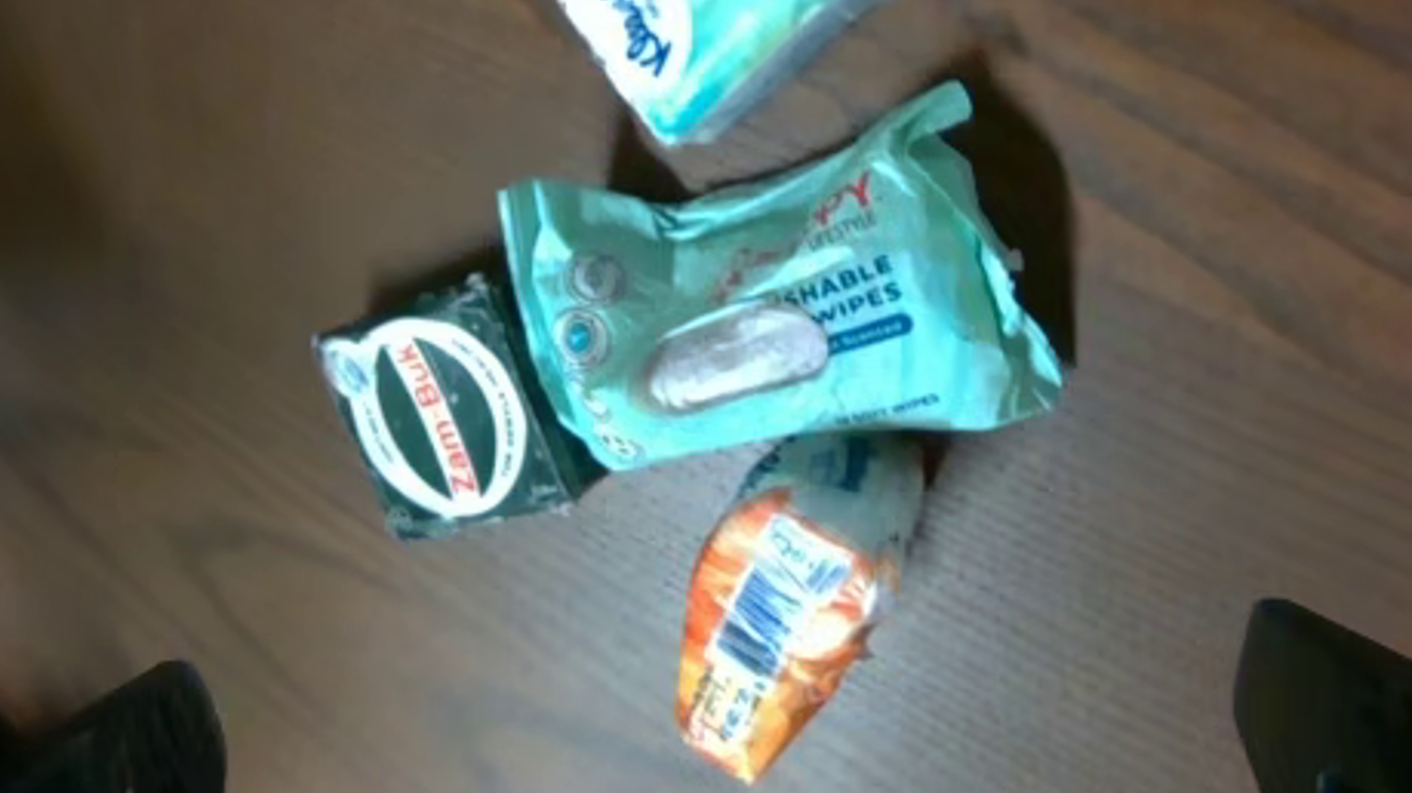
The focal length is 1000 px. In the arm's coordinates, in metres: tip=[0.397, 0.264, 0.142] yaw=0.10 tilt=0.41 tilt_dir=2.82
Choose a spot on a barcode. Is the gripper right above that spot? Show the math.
Barcode: at (798, 573)
Where the gripper would land: (912, 386)
Offset right in the image ~ -0.017 m
Offset up in the image ~ -0.036 m
Image right, in the arm's axes = (cos(yaw), sin(yaw)) = (cos(0.10), sin(0.10)) = (0.995, 0.100)
Image up, in the arm's axes = (-sin(yaw), cos(yaw)) = (-0.100, 0.995)
Move = offset right * image right + offset up * image up = -0.017 * (0.995, 0.100) + (-0.036) * (-0.100, 0.995) = (-0.013, -0.038) m
Goal = tip + move = (0.397, 0.264) + (-0.013, -0.038) = (0.384, 0.226) m
Length of the move = sqrt((-0.013)**2 + (-0.038)**2) = 0.040 m
Lined up (within 0.02 m)? 0.040 >= 0.02, so no
